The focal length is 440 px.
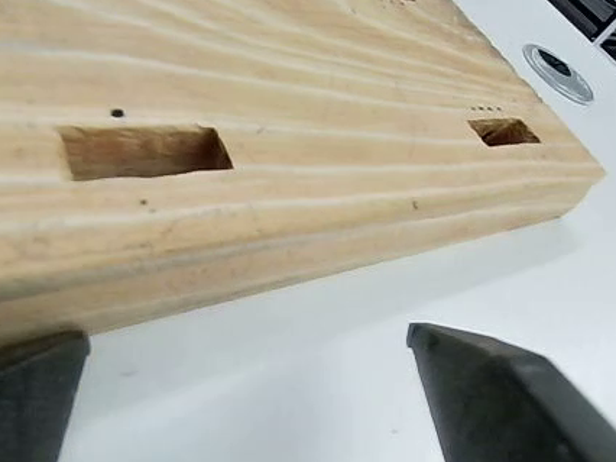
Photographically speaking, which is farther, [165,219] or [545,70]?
[545,70]

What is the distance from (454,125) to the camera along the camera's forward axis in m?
0.17

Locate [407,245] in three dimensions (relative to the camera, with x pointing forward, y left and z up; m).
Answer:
(0.152, -0.033, -0.005)

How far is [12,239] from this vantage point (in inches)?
2.74

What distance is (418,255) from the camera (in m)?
0.17

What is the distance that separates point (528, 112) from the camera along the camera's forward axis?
0.21 meters

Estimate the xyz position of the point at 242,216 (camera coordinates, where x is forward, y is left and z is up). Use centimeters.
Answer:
(9.6, 1.4, 0.3)

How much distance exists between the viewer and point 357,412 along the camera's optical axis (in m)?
0.12

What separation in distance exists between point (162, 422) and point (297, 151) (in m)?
0.07

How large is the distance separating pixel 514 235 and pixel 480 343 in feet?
0.44

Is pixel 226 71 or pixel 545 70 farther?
pixel 545 70

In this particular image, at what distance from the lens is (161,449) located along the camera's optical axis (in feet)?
0.29

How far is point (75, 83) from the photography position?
0.317ft

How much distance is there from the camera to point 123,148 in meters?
0.10

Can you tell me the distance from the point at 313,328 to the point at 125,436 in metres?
0.06

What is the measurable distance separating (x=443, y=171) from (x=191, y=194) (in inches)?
3.40

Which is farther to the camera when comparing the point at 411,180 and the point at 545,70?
the point at 545,70

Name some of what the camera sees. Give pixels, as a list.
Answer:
- seat board (181, 154)
